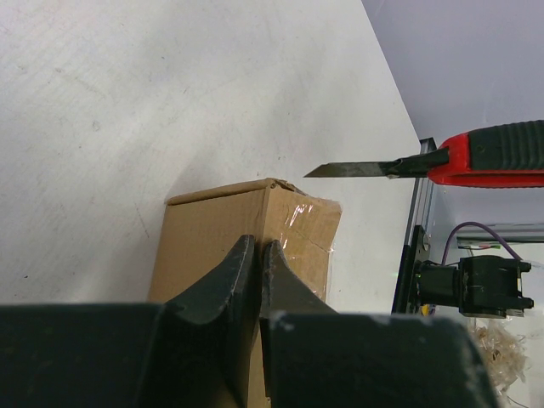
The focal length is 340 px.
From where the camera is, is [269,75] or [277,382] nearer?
[277,382]

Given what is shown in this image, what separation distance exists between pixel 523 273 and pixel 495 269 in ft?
0.10

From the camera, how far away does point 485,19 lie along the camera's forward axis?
479 mm

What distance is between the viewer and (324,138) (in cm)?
36.1

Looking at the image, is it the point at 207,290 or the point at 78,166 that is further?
the point at 78,166

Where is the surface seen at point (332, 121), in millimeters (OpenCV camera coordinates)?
(71, -97, 378)

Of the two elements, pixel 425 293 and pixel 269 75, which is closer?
pixel 269 75

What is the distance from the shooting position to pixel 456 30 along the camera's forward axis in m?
0.50

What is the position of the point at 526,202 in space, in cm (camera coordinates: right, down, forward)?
(55.0, -1.1, 70.8)

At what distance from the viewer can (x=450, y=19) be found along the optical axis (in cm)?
49.4

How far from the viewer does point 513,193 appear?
0.70 meters

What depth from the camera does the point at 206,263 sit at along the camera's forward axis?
165 millimetres

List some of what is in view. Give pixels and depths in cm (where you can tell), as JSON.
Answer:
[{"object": "blade", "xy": [348, 170]}, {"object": "box", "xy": [212, 229], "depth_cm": 16.9}]

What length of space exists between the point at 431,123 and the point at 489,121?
0.316 ft

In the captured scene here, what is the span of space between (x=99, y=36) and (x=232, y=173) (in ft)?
0.39

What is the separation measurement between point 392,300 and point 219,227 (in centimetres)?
38.9

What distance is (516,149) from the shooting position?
10.7 centimetres

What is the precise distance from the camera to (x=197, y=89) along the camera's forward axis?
9.25 inches
